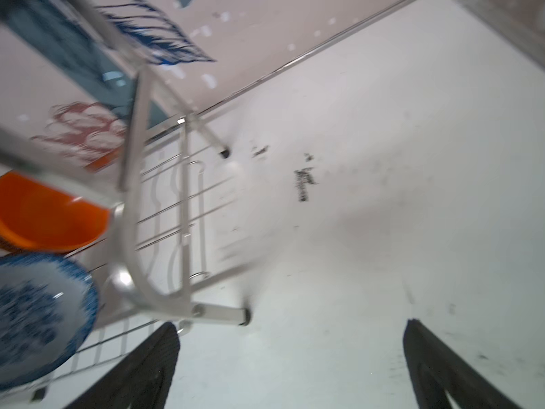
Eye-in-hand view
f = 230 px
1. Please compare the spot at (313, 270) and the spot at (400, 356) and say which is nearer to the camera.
the spot at (400, 356)
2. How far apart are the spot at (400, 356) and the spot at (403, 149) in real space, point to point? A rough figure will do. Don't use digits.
eight inches
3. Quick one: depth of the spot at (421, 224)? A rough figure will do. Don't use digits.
nine inches
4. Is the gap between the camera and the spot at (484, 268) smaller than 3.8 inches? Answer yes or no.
no
